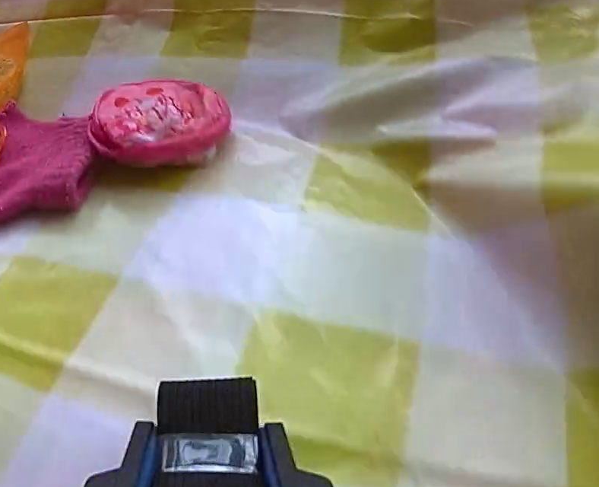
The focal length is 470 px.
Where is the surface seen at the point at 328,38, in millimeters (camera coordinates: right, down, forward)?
(21, -124, 264)

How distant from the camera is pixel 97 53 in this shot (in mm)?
281

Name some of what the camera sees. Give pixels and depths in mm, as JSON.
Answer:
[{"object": "checked tablecloth", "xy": [470, 265], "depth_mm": 178}]

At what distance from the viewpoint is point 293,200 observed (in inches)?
8.06

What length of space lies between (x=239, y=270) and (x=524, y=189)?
0.117 m

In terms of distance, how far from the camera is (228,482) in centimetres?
9.2

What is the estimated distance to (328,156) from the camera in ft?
0.755

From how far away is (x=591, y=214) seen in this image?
14.3 cm

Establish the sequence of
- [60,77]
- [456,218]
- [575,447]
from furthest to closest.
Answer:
[60,77], [456,218], [575,447]

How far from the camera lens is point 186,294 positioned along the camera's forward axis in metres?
0.164

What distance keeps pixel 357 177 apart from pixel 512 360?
0.360 ft

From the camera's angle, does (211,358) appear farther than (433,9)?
No

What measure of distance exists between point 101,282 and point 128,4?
22.4 cm

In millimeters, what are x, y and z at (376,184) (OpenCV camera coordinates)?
(36, -28, 215)

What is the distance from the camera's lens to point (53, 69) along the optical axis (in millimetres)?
280

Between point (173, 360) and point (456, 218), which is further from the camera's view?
point (456, 218)

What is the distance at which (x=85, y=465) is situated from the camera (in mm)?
115

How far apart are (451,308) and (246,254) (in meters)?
0.080
